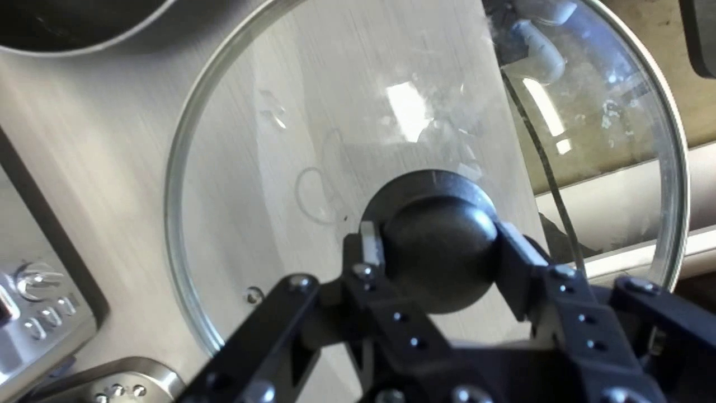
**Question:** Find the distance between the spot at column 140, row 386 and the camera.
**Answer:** 43.0 cm.

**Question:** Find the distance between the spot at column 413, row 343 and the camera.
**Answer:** 8.9 cm.

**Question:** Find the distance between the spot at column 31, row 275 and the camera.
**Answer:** 36.1 cm.

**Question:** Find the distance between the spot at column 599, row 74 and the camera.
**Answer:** 19.5 cm.

